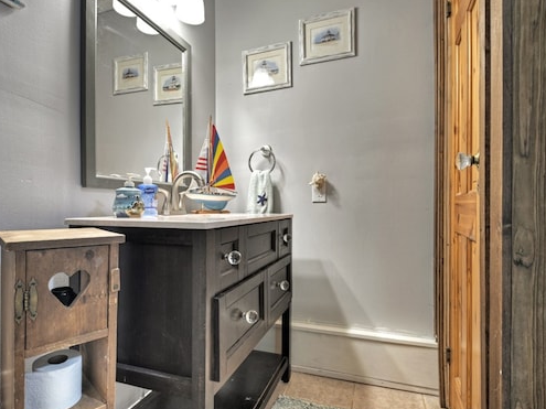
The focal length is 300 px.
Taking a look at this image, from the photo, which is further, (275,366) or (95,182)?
(275,366)

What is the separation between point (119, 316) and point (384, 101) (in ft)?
5.17

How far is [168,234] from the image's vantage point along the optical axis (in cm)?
86

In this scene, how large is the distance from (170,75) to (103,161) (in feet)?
2.17

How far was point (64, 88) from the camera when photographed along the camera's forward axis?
1001 millimetres

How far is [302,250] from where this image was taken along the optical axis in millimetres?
1793

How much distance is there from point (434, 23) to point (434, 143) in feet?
1.97

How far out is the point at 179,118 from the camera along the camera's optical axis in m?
1.61

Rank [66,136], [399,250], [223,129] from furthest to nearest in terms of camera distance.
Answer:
[223,129], [399,250], [66,136]

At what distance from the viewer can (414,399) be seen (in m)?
1.48

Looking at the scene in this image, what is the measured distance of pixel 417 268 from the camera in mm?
1584

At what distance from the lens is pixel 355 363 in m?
1.64

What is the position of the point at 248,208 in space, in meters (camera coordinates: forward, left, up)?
(1.80, 0.15, -0.03)

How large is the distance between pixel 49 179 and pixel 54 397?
62 centimetres

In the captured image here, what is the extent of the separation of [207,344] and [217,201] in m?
0.69

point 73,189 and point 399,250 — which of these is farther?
point 399,250

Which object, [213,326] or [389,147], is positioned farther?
[389,147]

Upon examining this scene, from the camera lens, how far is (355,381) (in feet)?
5.33

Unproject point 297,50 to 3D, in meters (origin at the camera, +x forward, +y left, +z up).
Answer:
(1.80, -0.14, 0.91)

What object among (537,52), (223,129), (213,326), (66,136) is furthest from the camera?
(223,129)

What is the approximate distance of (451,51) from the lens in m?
1.33

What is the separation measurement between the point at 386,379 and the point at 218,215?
1251 millimetres

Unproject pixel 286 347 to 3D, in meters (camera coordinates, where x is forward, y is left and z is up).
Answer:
(1.60, -0.07, -0.76)
